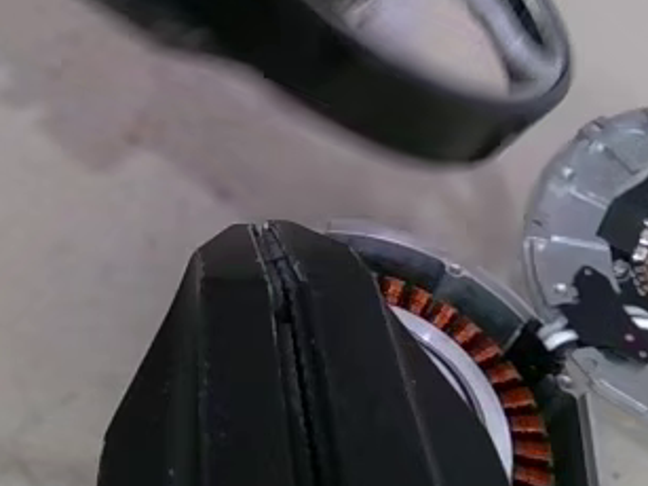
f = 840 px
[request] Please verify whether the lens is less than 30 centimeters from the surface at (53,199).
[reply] Yes
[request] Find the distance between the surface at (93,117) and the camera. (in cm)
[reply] ~23.7 centimeters
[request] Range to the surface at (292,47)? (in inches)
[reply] ~3.9 inches
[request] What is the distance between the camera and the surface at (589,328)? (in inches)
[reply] ~7.4 inches
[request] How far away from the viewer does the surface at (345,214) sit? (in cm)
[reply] ~23.9 centimeters
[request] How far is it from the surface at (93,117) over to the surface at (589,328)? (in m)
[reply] ~0.142 meters
